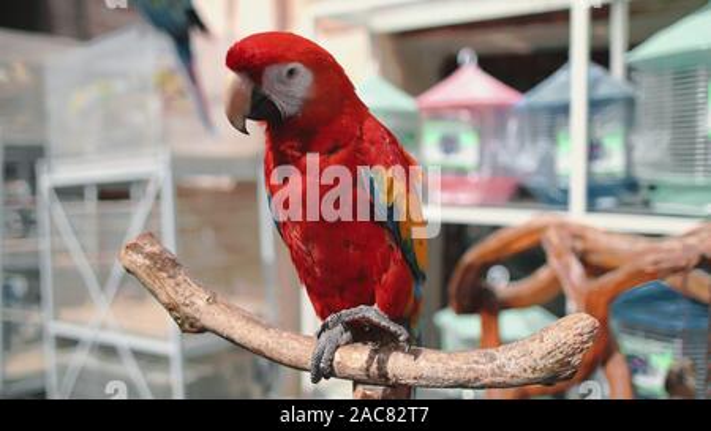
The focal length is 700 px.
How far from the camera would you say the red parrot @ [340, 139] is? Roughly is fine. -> 76 cm.
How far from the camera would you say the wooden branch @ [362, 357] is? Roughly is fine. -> 76 cm.
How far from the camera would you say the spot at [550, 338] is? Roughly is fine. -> 69 cm.
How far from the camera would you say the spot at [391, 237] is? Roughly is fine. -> 80 cm.
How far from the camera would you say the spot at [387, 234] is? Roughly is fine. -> 80 cm.
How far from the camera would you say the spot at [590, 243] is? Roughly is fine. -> 106 cm.
